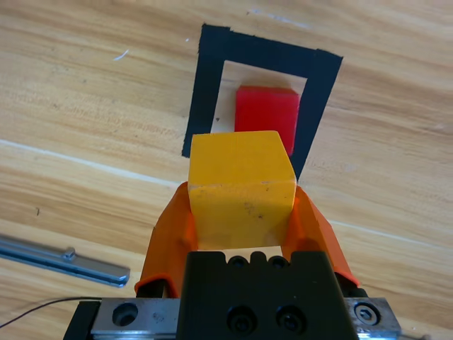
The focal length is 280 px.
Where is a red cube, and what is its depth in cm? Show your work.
Location: (267, 115)
Edge pixels: (235, 115), (296, 123)
Size in the image = √((296 - 235)² + (123 - 115)²) = 62 px
Real size ≈ 3.9 cm
Depth = focal length × real size / size in the image = 280 × 3.9 / 62 = 17.6 cm
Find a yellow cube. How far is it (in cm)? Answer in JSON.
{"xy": [241, 185], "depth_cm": 11.2}
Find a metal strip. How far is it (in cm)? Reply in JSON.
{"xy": [64, 258], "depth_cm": 28.9}
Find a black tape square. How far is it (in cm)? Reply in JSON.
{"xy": [210, 85], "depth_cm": 21.3}
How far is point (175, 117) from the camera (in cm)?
22.6
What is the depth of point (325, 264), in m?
0.078
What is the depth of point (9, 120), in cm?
24.3
